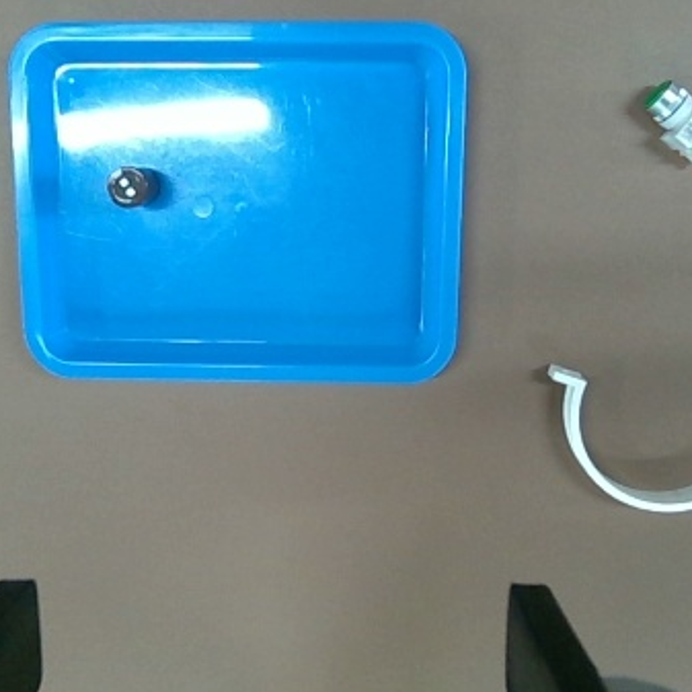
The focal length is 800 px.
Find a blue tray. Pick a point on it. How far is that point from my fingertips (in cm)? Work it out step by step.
Where the fingertips would meet: pixel (272, 630), depth: about 16.4 cm
Blue tray: pixel (290, 257), depth: about 62.3 cm
Forward = object depth - fingertip depth = 62.3 - 16.4 = 45.9 cm
Right of the fingertips: about -1.5 cm
Down from the fingertips: about -11.8 cm
Straight-line distance = sqrt(forward^2 + right^2 + down^2) = sqrt(45.9^2 + (-1.5)^2 + (-11.8)^2) = 47.4 cm
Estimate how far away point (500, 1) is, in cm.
58.3
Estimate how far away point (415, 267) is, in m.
0.62
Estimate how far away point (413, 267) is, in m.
0.62
